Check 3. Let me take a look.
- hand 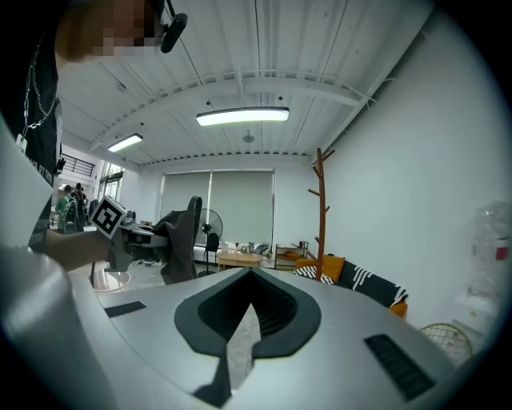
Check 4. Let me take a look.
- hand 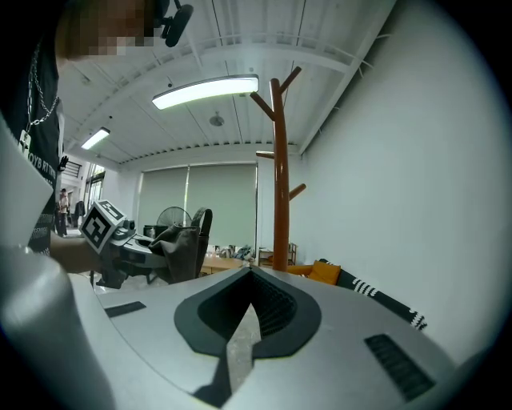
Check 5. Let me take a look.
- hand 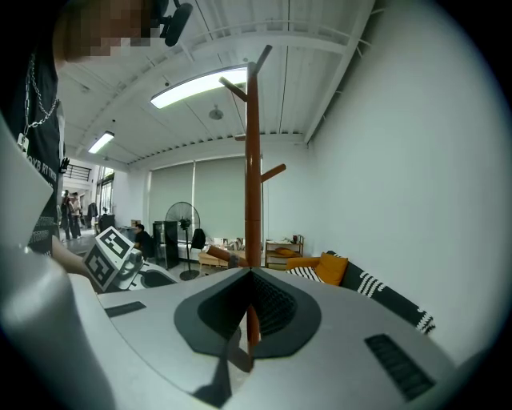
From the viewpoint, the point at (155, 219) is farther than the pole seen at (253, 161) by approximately 8.7 feet.
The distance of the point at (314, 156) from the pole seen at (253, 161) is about 8.1 feet.
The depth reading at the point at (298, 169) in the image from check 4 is 8.2 feet.
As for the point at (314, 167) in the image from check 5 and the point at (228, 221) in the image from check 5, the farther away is the point at (228, 221) in the image from check 5.
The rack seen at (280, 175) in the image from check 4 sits 0.9 feet from the camera.
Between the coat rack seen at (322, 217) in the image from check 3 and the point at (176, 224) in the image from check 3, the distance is 2.2 feet.
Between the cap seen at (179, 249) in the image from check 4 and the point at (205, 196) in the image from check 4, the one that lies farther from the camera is the point at (205, 196) in the image from check 4.
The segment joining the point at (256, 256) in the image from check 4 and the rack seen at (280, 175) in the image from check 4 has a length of 7.8 feet.
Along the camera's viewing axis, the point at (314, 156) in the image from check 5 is 7.2 feet out.
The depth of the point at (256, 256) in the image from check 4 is 7.8 feet.
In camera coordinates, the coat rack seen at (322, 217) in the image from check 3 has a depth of 2.1 feet.
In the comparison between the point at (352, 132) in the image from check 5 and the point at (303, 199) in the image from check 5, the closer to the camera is the point at (352, 132) in the image from check 5.
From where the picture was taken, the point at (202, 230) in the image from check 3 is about 7.5 feet away.
